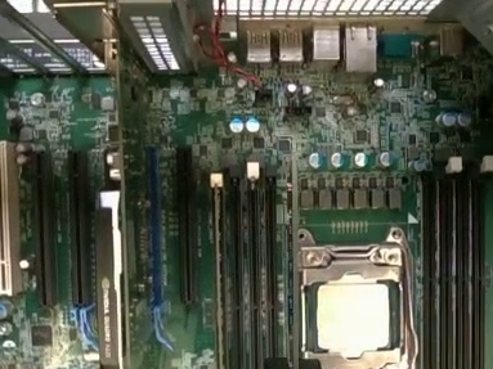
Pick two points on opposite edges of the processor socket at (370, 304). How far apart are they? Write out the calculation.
True size ≈ 6.6 cm
Edge pixels: (303, 307), (412, 303)
Apparent size = √((412 - 303)² + (307 - 303)²) = 109 px
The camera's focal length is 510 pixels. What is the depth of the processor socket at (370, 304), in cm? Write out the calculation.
Depth = focal length × true size / apparent size = 510 × 6.6 / 109 = 30.9 cm
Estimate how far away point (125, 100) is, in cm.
22.7
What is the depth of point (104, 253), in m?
0.227
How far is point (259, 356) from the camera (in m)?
0.299
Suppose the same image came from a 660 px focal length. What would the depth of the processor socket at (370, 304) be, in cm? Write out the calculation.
Depth = focal length × true size / apparent size = 660 × 6.6 / 109 = 40.0 cm
